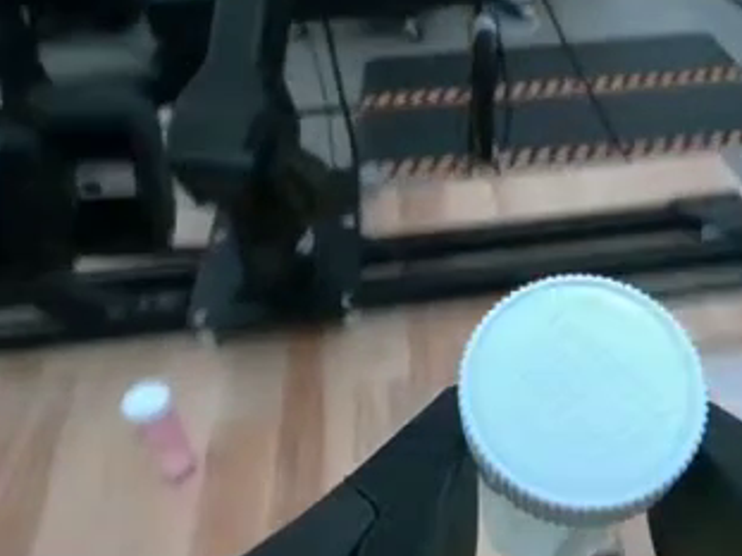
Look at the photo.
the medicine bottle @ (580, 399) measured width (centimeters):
2.7
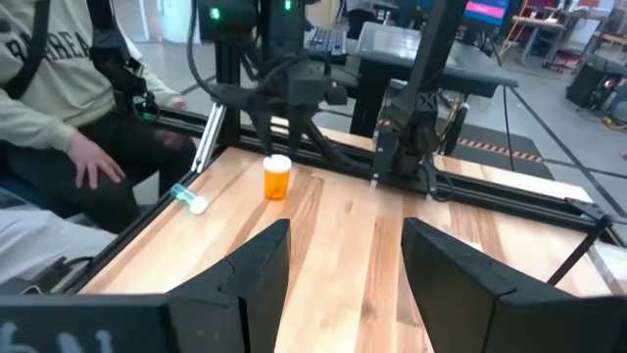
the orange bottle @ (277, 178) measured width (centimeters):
4.2
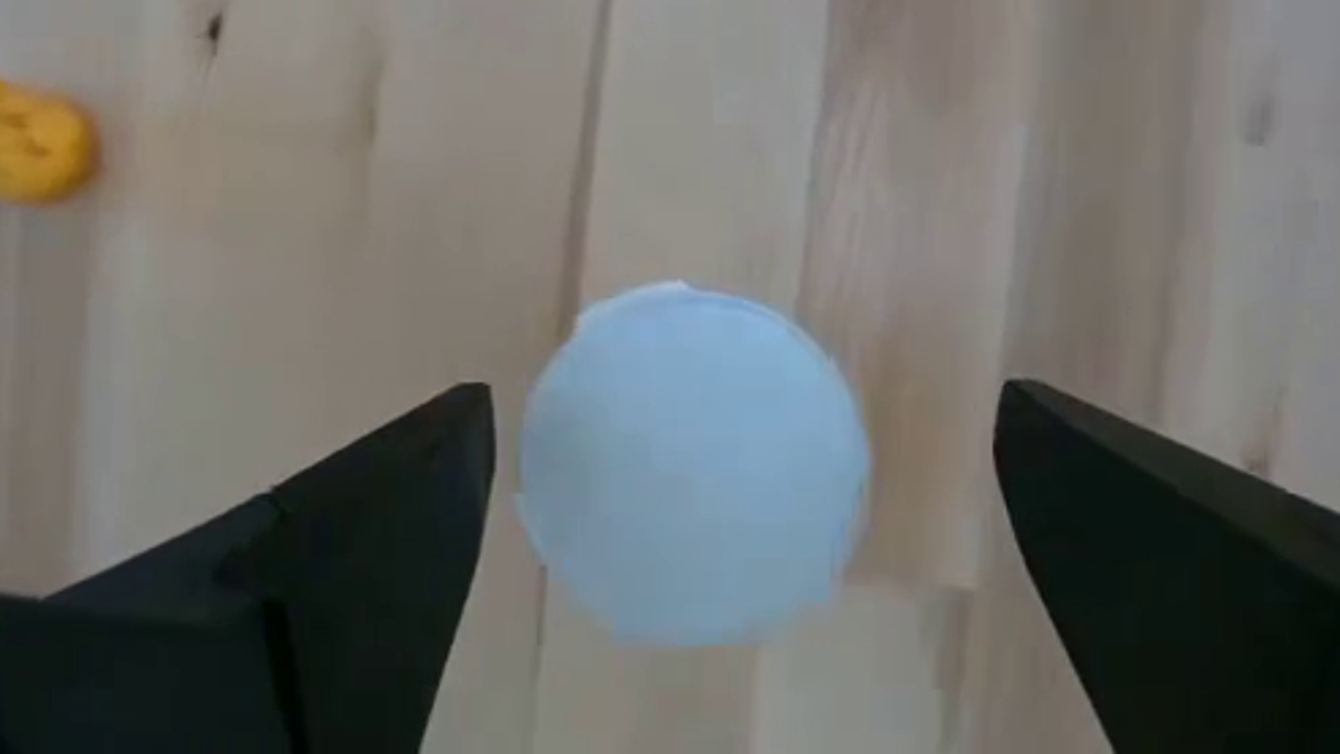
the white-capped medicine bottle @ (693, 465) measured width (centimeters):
4.4
